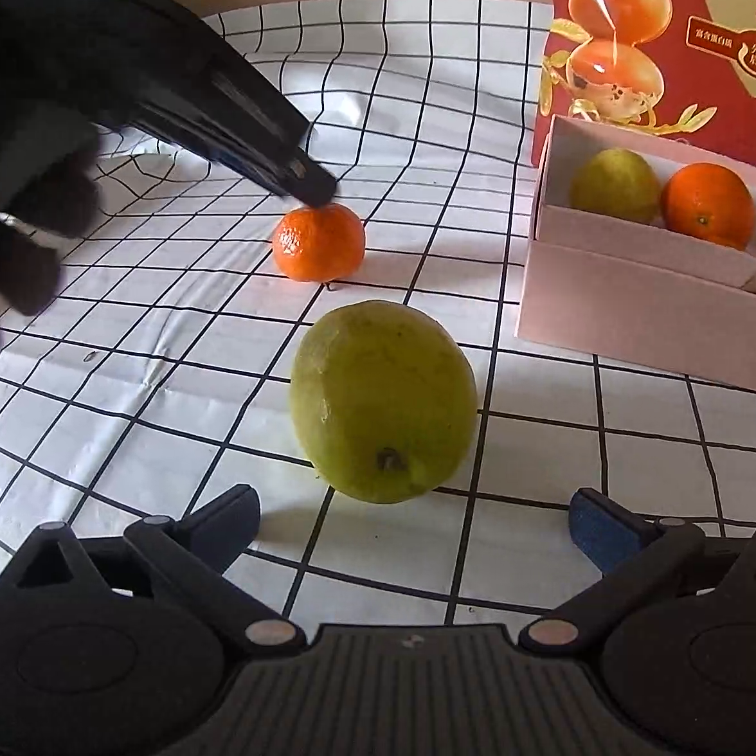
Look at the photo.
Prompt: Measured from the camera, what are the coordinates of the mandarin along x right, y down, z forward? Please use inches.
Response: (-1.8, -2.6, 8.8)

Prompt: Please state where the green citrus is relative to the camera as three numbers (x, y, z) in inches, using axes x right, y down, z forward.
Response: (-0.3, 0.2, 4.6)

